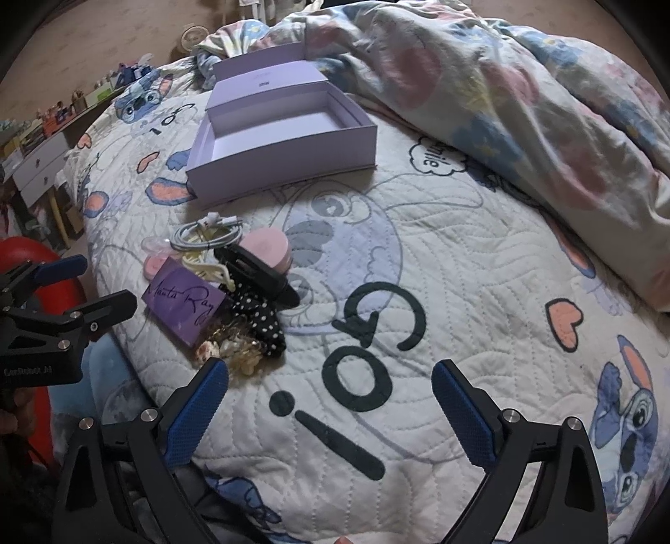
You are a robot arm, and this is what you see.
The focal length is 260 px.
Operator: If you covered the left half of this photo with your hand, would most of the purple card at <178, 297> still be visible?
Robot: No.
Operator: In standard image coordinates, is the x value of the purple card at <178, 297> greater than half the image width?
Robot: No.
